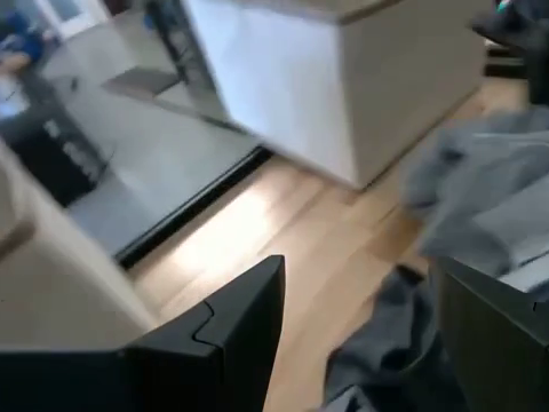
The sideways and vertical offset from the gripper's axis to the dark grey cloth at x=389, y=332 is 4 cm right and 14 cm down.
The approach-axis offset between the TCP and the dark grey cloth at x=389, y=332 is 14 cm.
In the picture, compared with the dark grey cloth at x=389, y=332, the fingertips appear higher.
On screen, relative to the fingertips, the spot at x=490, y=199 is higher.
